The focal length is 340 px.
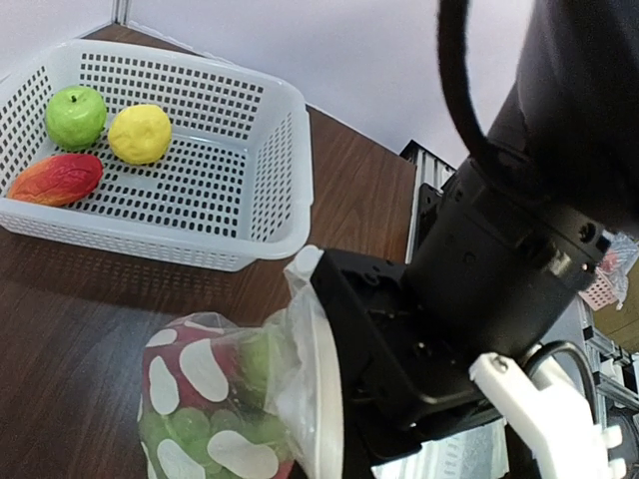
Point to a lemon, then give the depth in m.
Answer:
(139, 133), 0.311 m

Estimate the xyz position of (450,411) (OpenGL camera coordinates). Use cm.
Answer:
(3.7, -4.8, -8.8)

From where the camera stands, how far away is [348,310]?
0.319ft

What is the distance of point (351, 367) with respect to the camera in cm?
9.1

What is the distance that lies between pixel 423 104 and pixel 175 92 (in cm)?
42.9

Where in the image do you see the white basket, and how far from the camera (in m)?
(290,150), 0.341 m

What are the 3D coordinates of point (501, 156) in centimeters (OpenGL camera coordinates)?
(4.7, 2.5, -8.1)

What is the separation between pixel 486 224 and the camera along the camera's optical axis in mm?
86

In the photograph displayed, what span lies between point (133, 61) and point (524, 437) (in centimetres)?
47.4

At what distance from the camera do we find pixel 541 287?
0.081 meters

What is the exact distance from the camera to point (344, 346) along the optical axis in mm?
95

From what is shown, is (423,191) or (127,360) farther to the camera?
(423,191)

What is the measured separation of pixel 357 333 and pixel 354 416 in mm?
23

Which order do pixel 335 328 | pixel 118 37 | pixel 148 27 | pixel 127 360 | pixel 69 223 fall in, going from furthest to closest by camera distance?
pixel 148 27
pixel 118 37
pixel 127 360
pixel 69 223
pixel 335 328

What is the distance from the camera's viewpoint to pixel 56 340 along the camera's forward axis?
224 millimetres

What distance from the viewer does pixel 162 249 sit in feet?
0.892

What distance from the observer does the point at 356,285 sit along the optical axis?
4.18 inches

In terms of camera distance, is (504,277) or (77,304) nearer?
(504,277)

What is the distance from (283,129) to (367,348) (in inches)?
13.52
